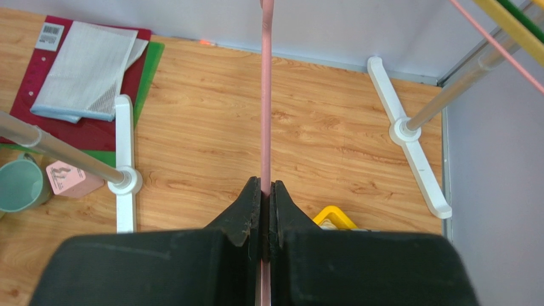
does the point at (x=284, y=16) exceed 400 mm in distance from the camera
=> yes
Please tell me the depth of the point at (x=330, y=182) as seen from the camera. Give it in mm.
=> about 558 mm
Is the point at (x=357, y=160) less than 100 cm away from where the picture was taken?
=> yes
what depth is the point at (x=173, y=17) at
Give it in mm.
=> about 612 mm
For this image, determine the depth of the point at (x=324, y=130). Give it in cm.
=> about 59.4 cm
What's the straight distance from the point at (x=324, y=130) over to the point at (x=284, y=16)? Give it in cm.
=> about 24.9 cm
